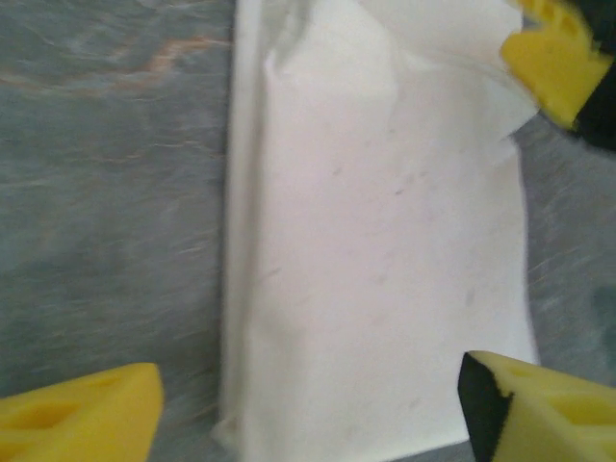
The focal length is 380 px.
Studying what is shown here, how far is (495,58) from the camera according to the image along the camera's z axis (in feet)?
0.870

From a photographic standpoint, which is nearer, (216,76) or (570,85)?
(216,76)

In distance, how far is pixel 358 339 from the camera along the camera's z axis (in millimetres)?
191

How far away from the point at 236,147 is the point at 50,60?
7.6 centimetres

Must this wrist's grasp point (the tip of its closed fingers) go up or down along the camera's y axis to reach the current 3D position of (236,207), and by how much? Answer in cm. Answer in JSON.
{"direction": "up", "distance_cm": 4.6}

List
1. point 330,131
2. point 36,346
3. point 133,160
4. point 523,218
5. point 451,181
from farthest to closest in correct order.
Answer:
point 523,218
point 451,181
point 330,131
point 133,160
point 36,346

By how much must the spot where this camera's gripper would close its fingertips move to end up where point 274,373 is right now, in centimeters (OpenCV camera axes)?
(-1.4, 2.8, 7.2)

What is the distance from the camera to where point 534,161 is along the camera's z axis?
299mm

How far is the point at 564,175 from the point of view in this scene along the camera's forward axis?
32.0 centimetres

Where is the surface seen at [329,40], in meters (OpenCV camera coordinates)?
(0.013, -0.098, 0.193)

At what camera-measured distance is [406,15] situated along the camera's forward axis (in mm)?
228

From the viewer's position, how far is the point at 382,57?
209mm

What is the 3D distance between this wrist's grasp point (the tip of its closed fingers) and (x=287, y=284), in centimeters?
8.6

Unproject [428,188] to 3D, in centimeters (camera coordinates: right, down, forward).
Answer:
(7.7, -2.7, 23.3)

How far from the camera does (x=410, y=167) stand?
0.226 metres

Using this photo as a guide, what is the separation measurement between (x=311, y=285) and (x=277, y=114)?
0.278 ft

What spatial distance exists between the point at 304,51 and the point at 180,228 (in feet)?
0.352

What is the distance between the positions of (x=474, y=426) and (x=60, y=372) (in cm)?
13.3

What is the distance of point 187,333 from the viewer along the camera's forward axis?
0.155m

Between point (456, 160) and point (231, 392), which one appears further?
point (456, 160)

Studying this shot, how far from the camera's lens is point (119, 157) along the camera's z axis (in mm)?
148

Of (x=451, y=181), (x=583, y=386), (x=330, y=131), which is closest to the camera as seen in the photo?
(x=583, y=386)

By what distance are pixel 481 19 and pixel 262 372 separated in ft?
0.890

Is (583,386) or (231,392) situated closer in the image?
(583,386)

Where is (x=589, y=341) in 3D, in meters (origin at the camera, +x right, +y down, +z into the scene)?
(0.241, 0.092, 0.315)

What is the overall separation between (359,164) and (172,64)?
4.06 inches

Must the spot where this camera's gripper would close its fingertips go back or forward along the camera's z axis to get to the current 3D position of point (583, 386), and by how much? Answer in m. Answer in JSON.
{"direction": "back", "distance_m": 0.023}
